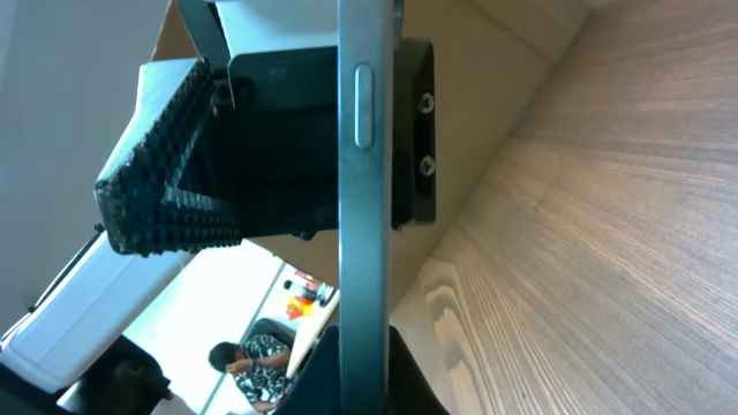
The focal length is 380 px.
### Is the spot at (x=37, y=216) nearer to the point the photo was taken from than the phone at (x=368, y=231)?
no

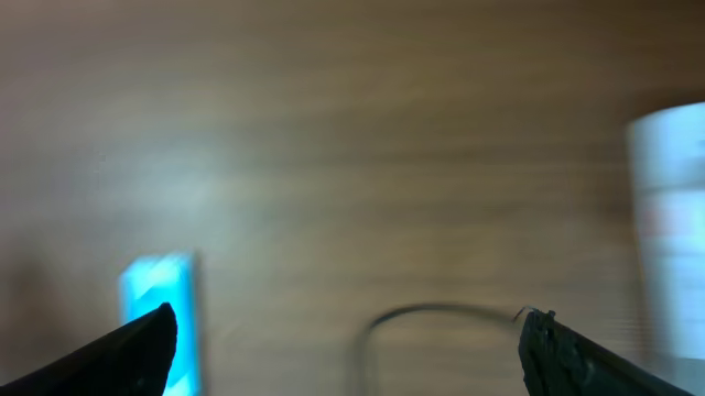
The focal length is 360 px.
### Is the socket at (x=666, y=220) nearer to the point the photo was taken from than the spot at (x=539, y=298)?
yes

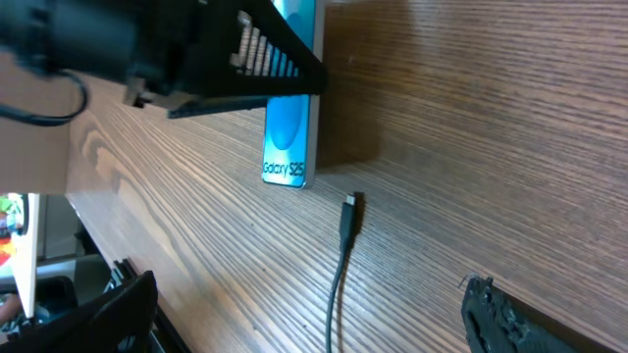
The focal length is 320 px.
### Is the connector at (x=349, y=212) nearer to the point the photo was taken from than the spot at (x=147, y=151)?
yes

